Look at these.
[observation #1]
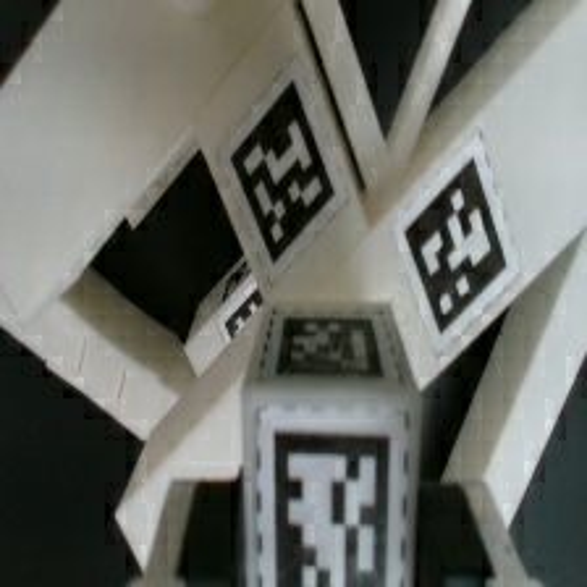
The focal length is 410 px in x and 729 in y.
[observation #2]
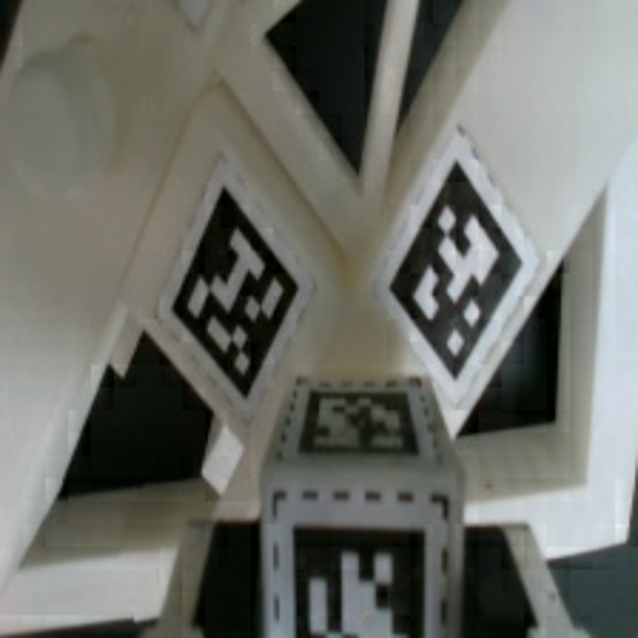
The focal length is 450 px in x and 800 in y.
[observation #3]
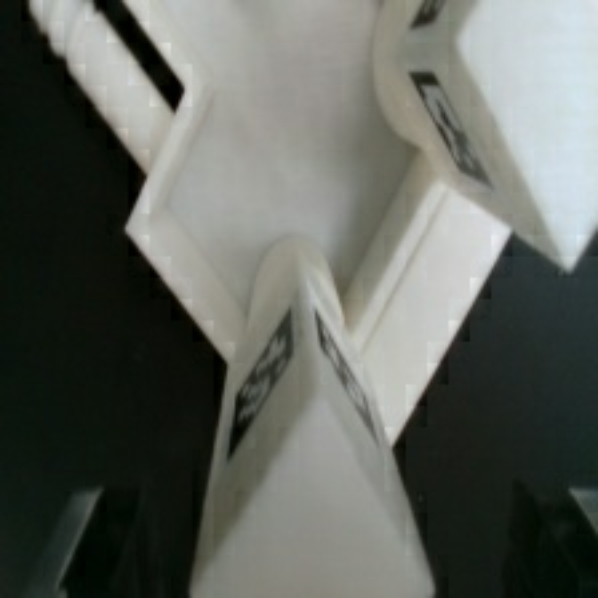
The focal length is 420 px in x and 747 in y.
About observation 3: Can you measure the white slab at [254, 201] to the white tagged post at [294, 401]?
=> Around 0.084 m, point to point.
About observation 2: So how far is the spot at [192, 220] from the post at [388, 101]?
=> Around 0.046 m.
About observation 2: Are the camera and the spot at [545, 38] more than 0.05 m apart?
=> yep
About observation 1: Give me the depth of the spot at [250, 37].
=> 0.103 m or so.
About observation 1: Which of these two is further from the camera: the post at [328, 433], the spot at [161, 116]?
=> The spot at [161, 116] is the farther one.
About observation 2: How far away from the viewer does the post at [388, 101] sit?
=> Maybe 0.101 m.
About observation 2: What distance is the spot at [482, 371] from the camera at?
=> Around 0.103 m.
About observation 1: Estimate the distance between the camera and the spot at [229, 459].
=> Close to 0.128 m.
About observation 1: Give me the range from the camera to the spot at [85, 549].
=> It's roughly 0.251 m from the lens.
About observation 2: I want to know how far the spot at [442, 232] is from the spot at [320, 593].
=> approx 0.052 m
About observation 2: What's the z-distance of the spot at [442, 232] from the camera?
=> 0.097 m or so.
